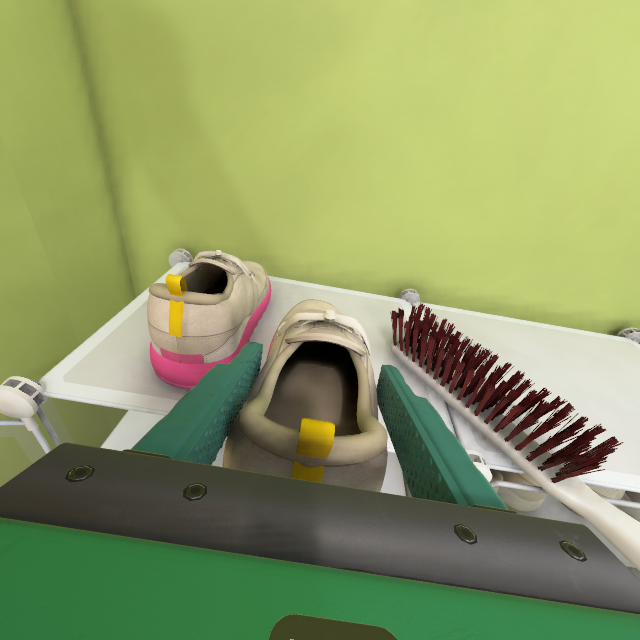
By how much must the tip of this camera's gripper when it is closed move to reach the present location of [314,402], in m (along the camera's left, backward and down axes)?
(0.004, -0.033, 0.031)

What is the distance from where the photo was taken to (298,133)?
1.483ft

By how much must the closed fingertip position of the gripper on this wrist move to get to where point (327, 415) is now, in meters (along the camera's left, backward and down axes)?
(-0.006, -0.022, 0.038)

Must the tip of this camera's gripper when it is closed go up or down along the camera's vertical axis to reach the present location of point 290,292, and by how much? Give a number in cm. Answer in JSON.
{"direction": "up", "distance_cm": 8.1}

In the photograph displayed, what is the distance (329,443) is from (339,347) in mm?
211

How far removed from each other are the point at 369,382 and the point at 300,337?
5.0 centimetres

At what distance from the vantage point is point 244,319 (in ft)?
1.147

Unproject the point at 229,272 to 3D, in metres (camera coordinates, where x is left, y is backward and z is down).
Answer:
(0.102, -0.338, -0.053)

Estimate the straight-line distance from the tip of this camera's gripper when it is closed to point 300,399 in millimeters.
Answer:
46

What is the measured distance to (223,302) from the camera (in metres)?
0.286

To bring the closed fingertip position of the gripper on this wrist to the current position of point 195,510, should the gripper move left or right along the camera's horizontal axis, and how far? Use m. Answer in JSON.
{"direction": "left", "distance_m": 0.024}

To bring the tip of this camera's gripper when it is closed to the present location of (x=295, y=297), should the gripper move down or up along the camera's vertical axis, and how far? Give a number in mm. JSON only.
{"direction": "up", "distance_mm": 72}

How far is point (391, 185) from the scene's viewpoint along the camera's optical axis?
1.580 ft

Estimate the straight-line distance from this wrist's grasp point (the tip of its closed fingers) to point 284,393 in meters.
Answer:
0.052

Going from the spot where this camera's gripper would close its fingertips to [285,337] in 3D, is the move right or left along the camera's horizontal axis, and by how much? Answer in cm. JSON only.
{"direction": "left", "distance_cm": 2.3}

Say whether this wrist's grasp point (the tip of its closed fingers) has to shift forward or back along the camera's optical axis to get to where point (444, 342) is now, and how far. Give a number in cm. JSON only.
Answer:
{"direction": "forward", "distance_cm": 14.9}

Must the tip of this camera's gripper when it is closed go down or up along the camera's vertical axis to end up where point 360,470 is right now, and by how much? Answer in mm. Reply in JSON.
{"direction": "down", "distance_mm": 28}

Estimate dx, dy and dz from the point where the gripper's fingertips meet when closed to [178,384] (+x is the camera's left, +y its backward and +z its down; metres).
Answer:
(0.145, -0.103, 0.032)

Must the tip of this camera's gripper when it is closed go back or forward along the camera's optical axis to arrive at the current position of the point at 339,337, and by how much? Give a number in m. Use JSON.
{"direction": "back", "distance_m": 0.022}

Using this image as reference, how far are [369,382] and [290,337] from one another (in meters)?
0.057
